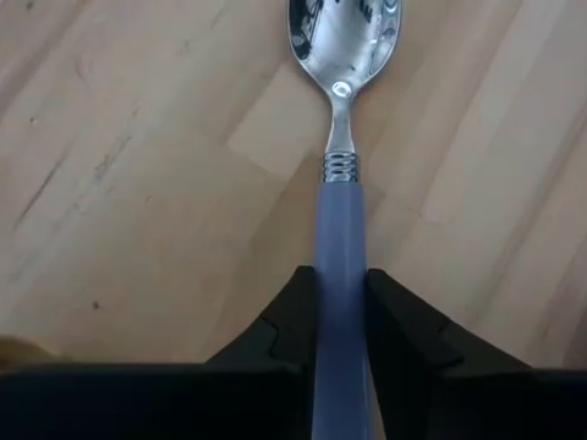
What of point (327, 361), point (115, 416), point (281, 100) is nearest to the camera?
point (115, 416)

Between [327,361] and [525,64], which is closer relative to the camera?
[327,361]

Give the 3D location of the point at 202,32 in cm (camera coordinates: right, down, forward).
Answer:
(-2.6, -5.3, 11.3)

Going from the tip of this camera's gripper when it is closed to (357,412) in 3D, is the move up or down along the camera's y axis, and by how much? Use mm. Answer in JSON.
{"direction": "down", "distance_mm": 22}

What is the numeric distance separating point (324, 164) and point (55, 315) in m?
0.076

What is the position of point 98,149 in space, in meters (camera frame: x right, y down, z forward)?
(-0.052, -0.019, 0.107)

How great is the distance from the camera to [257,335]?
68 mm

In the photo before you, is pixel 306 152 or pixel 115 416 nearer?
pixel 115 416

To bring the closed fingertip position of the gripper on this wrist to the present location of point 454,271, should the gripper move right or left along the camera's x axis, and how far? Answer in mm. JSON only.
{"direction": "right", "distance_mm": 26}

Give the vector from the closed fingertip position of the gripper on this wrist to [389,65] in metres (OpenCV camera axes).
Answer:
(0.012, -0.063, 0.000)

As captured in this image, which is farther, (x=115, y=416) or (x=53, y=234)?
(x=53, y=234)

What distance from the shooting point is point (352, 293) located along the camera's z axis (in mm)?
89

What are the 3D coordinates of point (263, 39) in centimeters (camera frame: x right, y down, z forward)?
(-0.8, -5.1, 11.2)

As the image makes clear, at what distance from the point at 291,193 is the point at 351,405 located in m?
0.052

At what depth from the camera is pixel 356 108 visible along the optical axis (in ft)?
0.343

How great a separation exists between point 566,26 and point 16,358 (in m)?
0.171

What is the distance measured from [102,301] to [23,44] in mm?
75

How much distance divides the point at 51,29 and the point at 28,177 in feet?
0.141

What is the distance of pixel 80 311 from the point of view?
3.92 inches

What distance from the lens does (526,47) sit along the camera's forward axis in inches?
4.35

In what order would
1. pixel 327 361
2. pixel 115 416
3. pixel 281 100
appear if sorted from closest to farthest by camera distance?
pixel 115 416 → pixel 327 361 → pixel 281 100

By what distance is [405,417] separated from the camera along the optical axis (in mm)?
72

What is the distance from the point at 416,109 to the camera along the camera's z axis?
4.21 inches

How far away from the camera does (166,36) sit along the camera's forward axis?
0.370 ft

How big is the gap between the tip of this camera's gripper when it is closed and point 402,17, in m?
0.081

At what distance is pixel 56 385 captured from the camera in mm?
35

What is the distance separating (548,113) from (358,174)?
2.31 inches
